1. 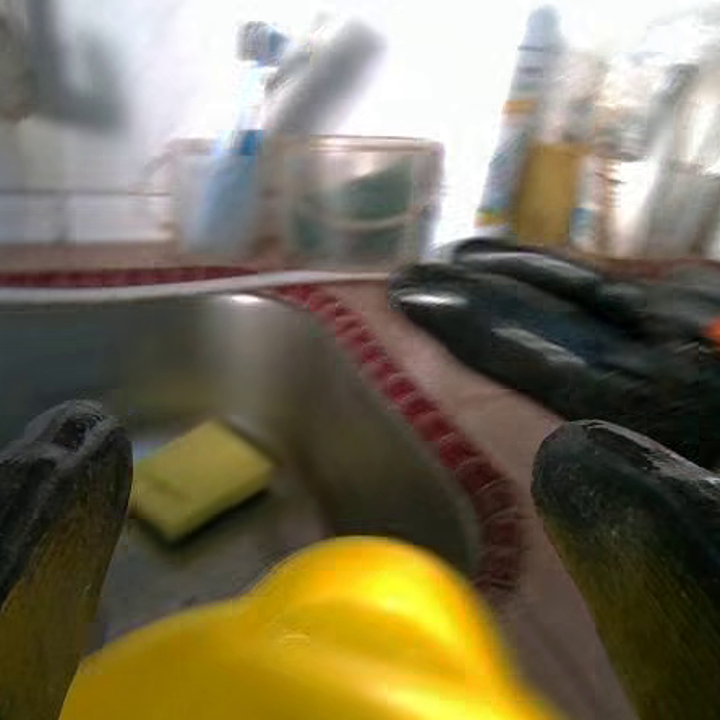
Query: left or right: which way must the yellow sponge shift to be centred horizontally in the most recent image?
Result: right
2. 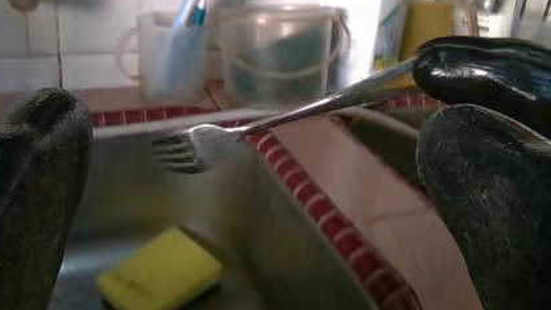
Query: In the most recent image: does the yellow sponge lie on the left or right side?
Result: left
